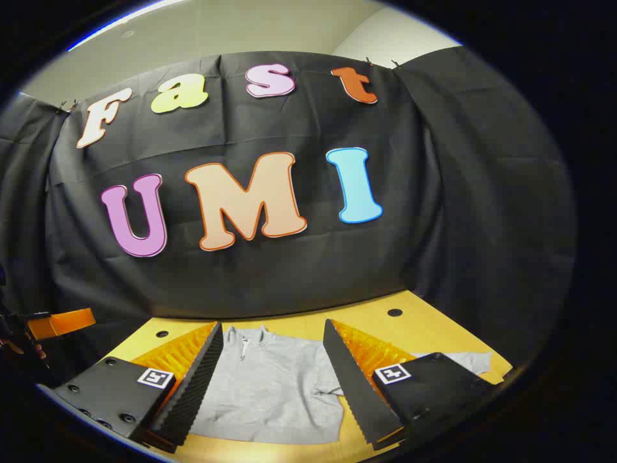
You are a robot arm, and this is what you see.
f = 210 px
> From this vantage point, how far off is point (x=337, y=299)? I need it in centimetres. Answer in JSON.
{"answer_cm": 71.0}
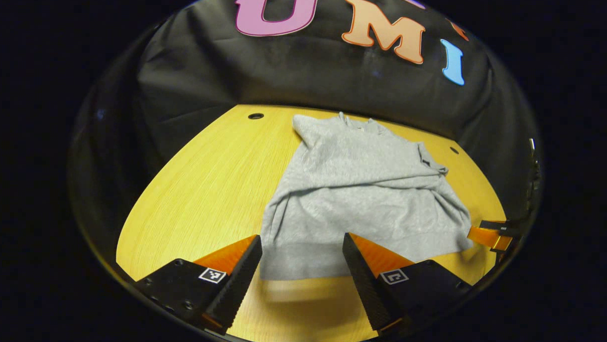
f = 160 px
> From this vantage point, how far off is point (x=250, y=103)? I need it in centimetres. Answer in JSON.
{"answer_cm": 55.6}
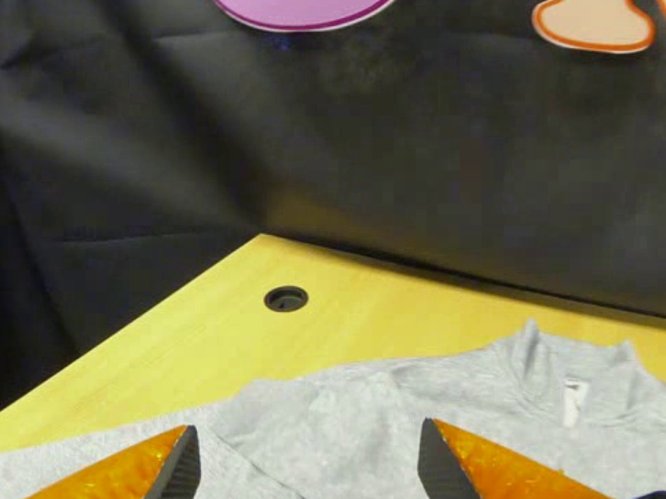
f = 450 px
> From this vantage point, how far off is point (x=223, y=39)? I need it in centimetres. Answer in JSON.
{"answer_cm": 43.9}
